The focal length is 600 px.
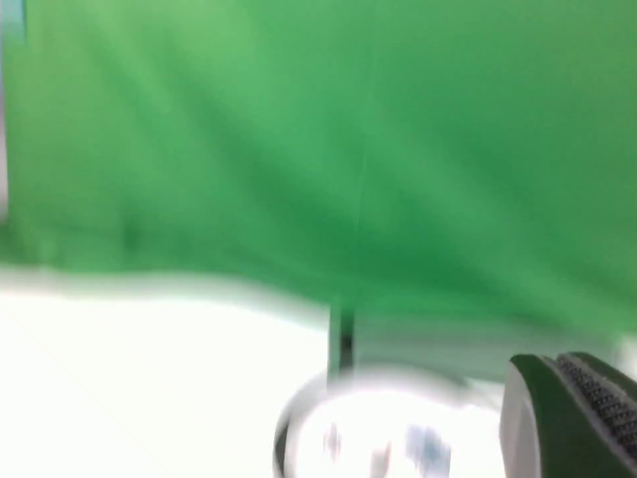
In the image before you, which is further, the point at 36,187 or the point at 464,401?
the point at 36,187

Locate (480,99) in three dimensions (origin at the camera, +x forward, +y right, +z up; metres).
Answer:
(0.510, 0.137, 0.118)

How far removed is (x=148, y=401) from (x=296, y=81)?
0.285 meters

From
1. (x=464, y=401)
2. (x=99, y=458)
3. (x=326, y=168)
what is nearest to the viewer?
(x=99, y=458)

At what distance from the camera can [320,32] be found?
49.6 centimetres

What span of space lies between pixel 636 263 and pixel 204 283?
416 millimetres

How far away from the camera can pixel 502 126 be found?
20.49 inches

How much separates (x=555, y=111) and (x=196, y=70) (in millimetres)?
308

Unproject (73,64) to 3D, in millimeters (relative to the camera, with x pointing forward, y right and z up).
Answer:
(526, -213, 152)

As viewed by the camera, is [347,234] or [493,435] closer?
[493,435]

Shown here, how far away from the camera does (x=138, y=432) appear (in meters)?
0.405

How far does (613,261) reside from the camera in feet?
1.918

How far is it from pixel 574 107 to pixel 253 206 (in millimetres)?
297

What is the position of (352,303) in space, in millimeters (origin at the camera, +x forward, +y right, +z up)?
(560, 32, -61)

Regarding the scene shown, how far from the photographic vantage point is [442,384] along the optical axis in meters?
0.477

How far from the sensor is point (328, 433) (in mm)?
420

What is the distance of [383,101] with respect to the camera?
0.517 meters

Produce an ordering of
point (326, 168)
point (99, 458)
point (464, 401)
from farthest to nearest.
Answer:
point (326, 168) → point (464, 401) → point (99, 458)

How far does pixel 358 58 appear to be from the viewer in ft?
1.648

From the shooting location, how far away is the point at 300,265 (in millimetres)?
592

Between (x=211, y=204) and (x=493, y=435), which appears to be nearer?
(x=493, y=435)

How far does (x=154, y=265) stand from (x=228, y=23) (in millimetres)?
226

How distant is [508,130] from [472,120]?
0.033 m
